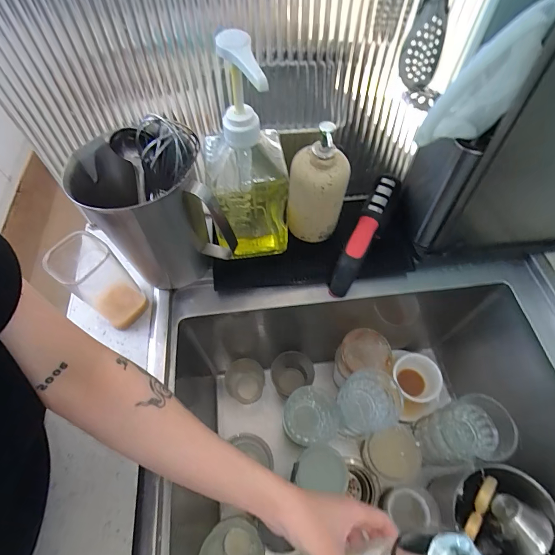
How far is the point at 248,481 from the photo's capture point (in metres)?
0.32

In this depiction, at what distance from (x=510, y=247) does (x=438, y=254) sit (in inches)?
4.25

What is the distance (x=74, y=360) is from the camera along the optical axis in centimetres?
27.6

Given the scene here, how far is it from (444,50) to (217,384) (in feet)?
2.21

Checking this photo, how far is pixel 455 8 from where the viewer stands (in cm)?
34.8

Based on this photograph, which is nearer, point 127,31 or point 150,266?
point 127,31

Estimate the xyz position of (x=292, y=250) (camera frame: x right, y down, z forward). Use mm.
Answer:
(24, -42, 537)

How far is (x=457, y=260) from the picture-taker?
0.52 metres

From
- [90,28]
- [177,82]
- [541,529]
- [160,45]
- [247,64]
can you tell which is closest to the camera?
[247,64]

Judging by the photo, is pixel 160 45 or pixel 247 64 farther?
pixel 160 45

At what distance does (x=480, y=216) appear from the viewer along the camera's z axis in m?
0.45

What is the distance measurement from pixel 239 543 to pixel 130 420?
397 mm

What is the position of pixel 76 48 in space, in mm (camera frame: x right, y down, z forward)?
(-212, -241, 359)

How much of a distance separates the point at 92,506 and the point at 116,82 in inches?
18.82

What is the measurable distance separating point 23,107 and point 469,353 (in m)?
0.82

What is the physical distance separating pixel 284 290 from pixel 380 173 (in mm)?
238

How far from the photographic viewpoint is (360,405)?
1.801ft

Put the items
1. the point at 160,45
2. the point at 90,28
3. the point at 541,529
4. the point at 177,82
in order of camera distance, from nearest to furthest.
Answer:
the point at 90,28 → the point at 160,45 → the point at 177,82 → the point at 541,529

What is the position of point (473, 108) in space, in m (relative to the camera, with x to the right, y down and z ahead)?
(0.207, -0.178, 0.359)

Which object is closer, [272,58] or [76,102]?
[76,102]

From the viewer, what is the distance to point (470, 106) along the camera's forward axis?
0.36 m

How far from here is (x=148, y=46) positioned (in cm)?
37.8

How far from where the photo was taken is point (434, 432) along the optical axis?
52.8cm
